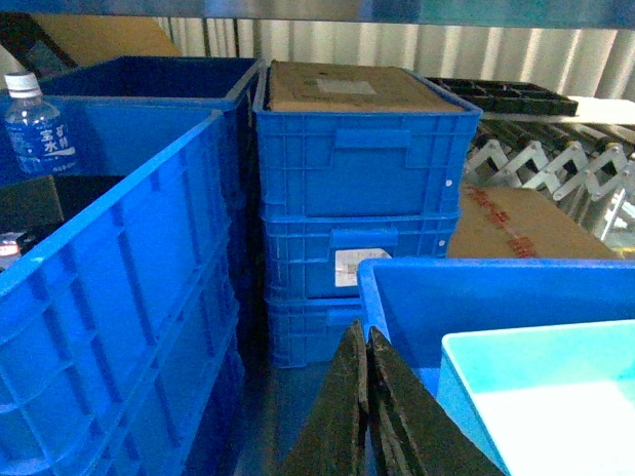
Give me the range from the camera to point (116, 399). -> 12.8 in
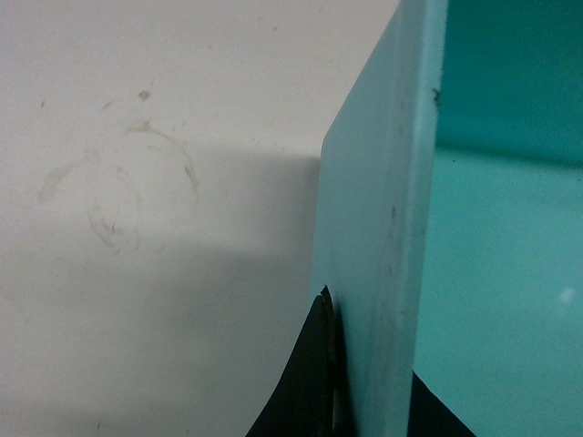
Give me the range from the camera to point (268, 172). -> 7.4 in
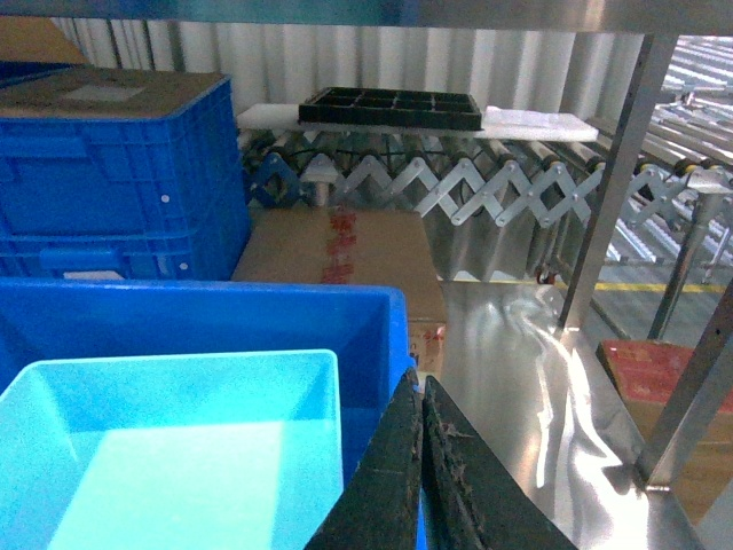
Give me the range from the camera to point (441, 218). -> 44.3 in
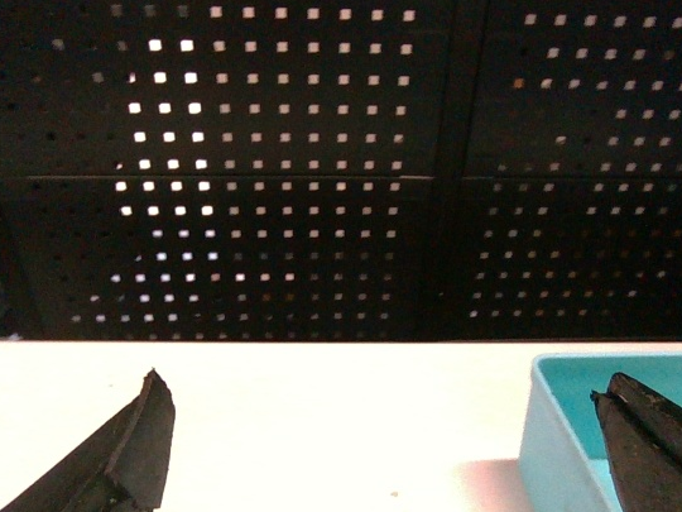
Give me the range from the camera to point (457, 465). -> 15.5 in
